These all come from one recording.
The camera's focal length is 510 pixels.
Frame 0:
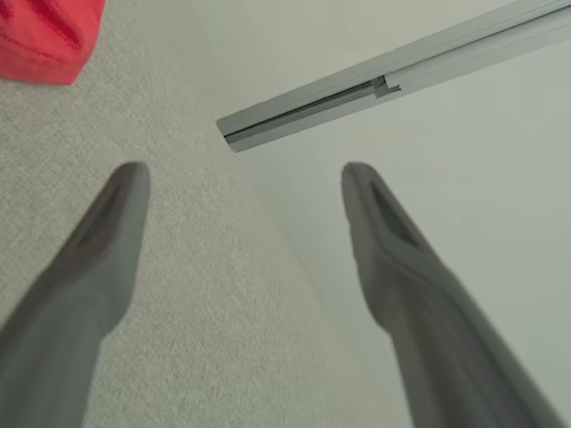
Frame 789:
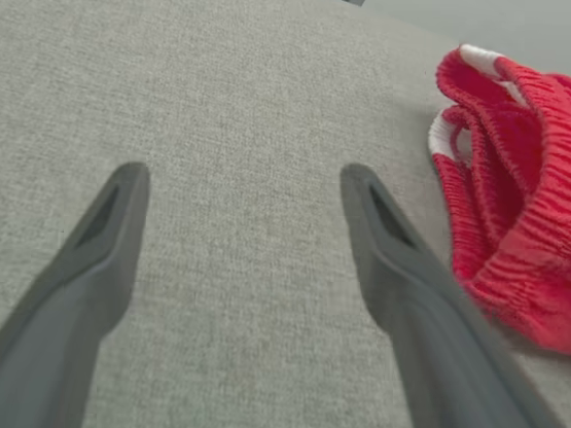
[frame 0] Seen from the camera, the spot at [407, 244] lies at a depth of 0.083m.
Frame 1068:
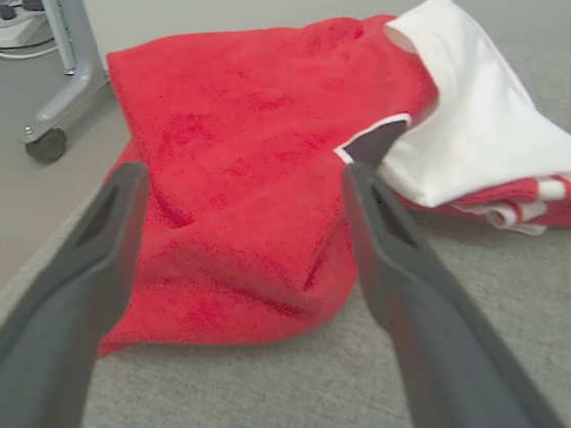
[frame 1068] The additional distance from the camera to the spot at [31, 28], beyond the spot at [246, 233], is 1.166m.
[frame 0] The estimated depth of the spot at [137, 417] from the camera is 0.228m.
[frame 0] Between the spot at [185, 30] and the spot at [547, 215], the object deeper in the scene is the spot at [547, 215].
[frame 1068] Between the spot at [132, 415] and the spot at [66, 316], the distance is 0.128m.
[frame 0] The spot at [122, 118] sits 0.279m from the camera.
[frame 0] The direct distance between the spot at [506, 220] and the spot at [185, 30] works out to 0.550m.
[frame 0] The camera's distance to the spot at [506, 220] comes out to 0.786m.
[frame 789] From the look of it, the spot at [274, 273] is 0.160m from the camera.
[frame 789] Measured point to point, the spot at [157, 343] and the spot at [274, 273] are 0.042m apart.
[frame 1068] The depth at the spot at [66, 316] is 0.070m.
